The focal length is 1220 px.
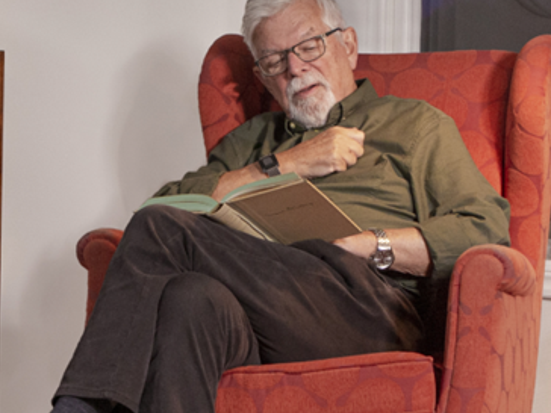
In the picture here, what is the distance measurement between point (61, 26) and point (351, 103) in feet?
2.46

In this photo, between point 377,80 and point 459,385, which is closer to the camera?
point 459,385

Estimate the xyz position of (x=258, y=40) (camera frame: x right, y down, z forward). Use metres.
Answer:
(-0.04, -0.34, 2.49)

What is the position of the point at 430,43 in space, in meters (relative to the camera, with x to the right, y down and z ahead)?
(0.40, -0.43, 3.21)

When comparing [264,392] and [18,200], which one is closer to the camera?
[264,392]

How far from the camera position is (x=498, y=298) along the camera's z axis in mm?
1892

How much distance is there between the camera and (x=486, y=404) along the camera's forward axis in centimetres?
186

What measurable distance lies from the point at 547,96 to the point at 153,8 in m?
1.12

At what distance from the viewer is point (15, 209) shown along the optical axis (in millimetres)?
2710

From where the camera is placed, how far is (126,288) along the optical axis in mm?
1853

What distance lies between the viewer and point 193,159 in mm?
3209

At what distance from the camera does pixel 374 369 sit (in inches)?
73.2

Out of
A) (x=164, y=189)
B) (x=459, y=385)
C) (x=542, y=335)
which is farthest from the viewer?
(x=542, y=335)

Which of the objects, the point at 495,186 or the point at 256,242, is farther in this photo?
the point at 495,186

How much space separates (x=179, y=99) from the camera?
10.3ft

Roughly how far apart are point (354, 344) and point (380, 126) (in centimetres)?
54

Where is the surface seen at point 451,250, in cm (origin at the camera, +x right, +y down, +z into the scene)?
(29, 7, 207)

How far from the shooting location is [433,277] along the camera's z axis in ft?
6.93

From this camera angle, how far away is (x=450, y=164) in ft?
7.36

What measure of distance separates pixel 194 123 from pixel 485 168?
101 cm

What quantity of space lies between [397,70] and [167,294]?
3.06 feet

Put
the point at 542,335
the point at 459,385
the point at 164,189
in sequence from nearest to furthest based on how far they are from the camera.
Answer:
the point at 459,385, the point at 164,189, the point at 542,335

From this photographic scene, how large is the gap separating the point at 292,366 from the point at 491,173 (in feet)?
2.45
